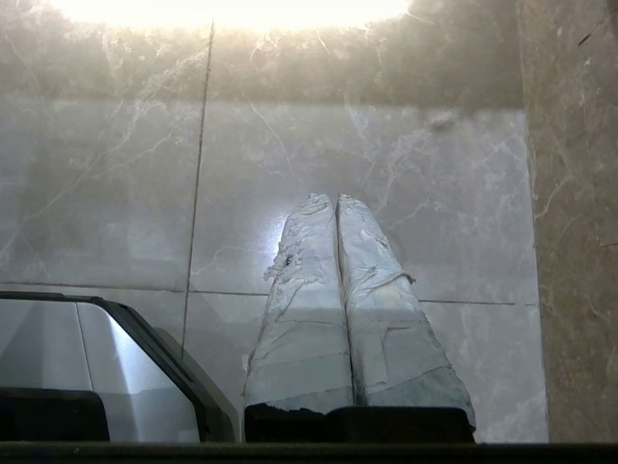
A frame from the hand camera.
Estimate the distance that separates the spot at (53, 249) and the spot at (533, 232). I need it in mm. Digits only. 767
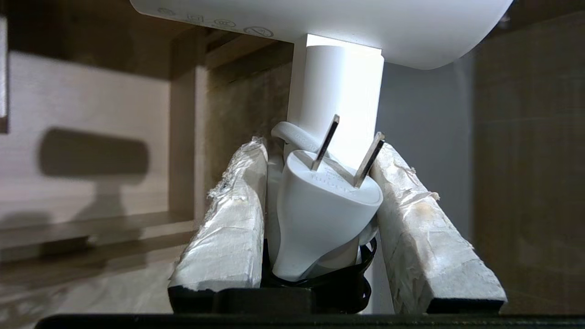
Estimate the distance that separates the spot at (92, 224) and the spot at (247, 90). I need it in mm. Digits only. 352
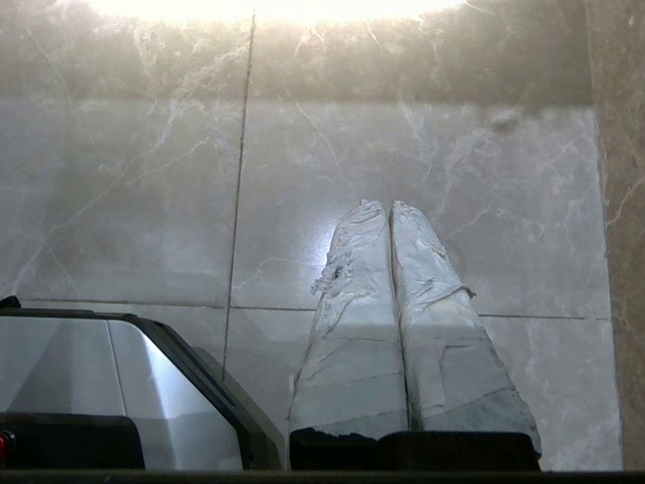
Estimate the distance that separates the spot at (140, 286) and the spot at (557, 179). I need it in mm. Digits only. 639
